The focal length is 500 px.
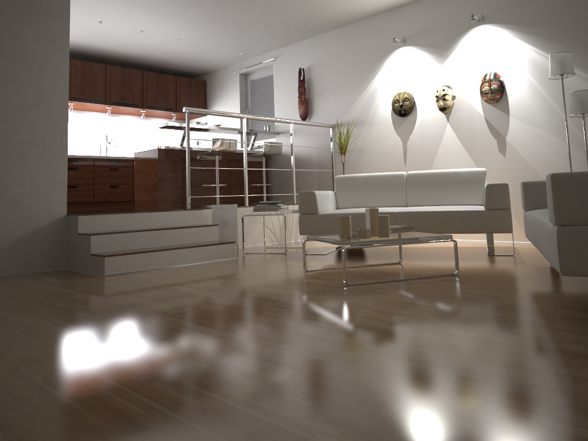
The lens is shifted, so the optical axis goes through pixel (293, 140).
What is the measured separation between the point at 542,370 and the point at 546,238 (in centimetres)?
86

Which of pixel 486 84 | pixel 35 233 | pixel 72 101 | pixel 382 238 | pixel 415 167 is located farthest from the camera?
pixel 72 101

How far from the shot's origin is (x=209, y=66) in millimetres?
8555

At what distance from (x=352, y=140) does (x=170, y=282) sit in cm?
376

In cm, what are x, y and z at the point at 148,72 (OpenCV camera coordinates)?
(-239, -112, 825)

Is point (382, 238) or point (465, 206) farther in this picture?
point (465, 206)

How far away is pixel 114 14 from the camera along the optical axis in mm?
6078

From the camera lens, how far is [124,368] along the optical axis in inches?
62.7

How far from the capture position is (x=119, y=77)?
25.9 ft

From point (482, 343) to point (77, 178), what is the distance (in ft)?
22.0

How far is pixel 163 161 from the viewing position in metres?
6.38

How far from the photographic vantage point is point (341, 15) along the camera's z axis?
639 centimetres

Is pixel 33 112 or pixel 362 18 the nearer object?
pixel 33 112

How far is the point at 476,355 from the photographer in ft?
5.22

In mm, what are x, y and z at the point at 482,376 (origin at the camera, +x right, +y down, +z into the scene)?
(528, 664, 1412)

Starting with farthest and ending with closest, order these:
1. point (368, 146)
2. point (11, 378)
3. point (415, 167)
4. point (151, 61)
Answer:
point (151, 61), point (368, 146), point (415, 167), point (11, 378)

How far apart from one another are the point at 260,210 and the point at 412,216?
60.5 inches

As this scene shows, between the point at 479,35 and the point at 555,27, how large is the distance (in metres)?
0.76

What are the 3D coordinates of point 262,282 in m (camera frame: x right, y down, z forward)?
(-0.20, 0.89, 3.16)

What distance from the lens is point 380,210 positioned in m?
4.33

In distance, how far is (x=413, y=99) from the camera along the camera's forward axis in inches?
233

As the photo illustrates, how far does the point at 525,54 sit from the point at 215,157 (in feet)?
12.8

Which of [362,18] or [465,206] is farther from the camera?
[362,18]
